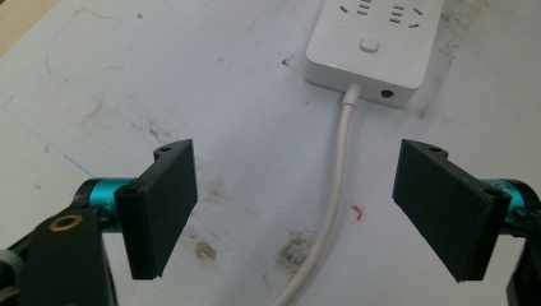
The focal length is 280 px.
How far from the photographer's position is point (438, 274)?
0.183 meters

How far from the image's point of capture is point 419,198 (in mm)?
95

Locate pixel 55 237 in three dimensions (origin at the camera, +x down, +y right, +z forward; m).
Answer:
(0.019, -0.047, 0.060)

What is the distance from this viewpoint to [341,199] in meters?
0.203

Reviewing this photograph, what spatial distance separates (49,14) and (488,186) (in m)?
0.384

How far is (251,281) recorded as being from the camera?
191 mm

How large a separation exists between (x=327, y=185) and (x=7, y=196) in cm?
26.0

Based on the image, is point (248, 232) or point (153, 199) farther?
point (248, 232)

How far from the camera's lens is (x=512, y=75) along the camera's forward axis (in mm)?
219

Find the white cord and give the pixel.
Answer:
(331,211)

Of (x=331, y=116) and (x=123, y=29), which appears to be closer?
(x=331, y=116)

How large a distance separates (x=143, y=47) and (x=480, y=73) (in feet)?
0.962

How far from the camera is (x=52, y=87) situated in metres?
0.255

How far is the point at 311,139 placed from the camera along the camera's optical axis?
218 millimetres

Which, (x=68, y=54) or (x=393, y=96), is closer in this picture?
(x=393, y=96)

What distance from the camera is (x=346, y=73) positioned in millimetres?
201

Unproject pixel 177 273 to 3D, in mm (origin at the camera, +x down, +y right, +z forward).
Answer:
(86, -66, 197)

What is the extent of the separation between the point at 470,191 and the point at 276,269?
148 mm
